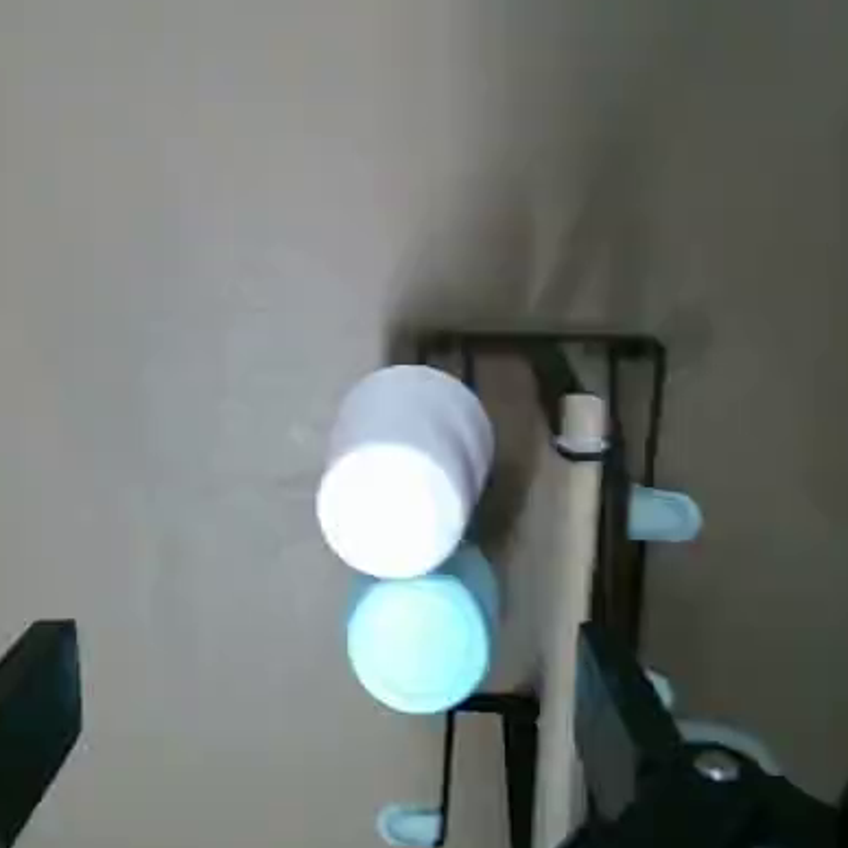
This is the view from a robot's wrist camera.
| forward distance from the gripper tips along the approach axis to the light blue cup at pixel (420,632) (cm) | 16.8 |
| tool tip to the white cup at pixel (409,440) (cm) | 17.5 |
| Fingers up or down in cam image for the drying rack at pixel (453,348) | up |
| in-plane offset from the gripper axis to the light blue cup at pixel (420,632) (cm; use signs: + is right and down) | (2.2, 7.8) |
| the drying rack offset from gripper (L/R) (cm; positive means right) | 4.5 |
